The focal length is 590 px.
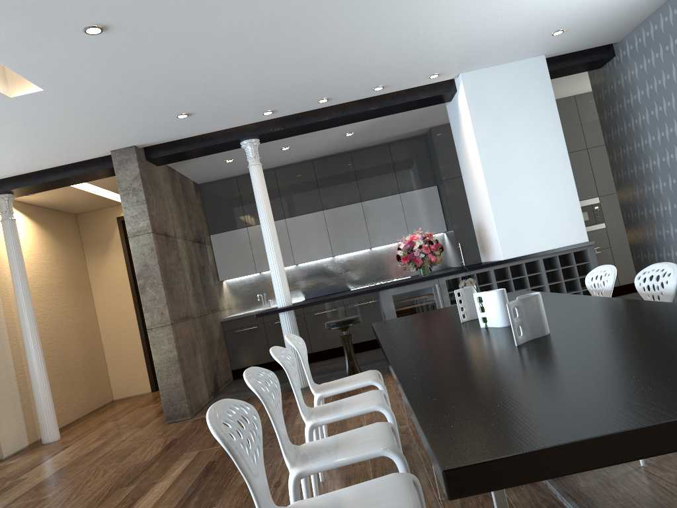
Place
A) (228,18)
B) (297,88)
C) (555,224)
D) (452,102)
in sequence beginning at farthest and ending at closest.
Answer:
(452,102) > (555,224) > (297,88) > (228,18)

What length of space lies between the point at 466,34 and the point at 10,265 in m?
5.56

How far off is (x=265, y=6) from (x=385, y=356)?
251 cm

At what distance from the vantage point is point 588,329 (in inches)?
87.7

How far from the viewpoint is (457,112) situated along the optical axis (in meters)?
6.78

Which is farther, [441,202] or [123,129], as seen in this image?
[441,202]

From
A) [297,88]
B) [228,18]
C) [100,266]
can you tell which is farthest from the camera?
[100,266]

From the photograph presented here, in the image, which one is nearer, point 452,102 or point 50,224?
point 452,102

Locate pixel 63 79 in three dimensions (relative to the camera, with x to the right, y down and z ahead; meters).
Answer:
(-2.04, -1.29, 4.34)

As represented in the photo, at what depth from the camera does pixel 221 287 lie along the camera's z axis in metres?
9.05

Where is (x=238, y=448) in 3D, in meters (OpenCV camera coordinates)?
(-0.27, 0.53, 1.58)

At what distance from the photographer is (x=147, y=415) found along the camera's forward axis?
23.3ft

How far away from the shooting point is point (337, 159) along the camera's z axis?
901 centimetres

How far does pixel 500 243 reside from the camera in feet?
20.5

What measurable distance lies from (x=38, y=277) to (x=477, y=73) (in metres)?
6.07

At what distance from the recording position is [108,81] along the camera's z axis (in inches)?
179

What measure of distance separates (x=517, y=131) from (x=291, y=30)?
9.84ft

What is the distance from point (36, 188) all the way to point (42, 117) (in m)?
2.15

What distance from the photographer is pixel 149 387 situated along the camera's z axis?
30.1ft

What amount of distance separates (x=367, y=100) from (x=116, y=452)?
4.44 meters

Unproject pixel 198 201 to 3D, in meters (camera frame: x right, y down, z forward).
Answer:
(-2.10, -0.79, 8.80)

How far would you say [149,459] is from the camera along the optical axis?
4.83 metres

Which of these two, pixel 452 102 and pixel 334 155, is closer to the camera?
pixel 452 102
